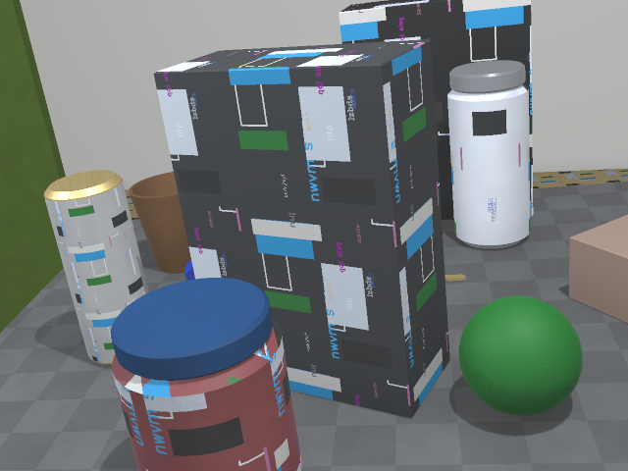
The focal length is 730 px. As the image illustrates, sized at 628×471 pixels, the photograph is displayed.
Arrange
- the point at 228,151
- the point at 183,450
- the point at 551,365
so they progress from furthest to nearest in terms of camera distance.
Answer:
the point at 228,151, the point at 551,365, the point at 183,450

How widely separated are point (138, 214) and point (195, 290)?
288mm

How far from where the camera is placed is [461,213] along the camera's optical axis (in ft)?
2.066

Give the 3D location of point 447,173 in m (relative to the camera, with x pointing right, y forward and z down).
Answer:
(0.124, 0.684, -0.058)

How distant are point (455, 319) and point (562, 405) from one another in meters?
0.118

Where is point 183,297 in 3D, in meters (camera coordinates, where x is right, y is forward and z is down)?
(-0.067, 0.374, 0.032)

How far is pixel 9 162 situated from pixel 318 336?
1.765 m

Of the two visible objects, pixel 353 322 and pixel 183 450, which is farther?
pixel 353 322

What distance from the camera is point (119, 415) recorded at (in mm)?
467

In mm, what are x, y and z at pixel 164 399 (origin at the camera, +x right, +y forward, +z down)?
(-68, 329, 74)

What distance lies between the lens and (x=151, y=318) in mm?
357

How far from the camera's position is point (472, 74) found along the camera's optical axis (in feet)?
1.903

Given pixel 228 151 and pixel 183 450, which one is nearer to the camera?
pixel 183 450

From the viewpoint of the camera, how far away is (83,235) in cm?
48.2

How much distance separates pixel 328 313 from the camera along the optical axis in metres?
0.429

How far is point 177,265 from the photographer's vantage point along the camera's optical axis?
65.9 cm

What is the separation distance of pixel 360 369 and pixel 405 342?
3.8 centimetres

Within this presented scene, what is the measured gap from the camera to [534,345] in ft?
1.269

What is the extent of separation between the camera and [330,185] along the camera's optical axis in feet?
1.290

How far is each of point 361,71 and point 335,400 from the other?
20.7 cm

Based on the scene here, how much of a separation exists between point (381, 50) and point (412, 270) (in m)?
0.121

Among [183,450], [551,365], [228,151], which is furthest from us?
[228,151]
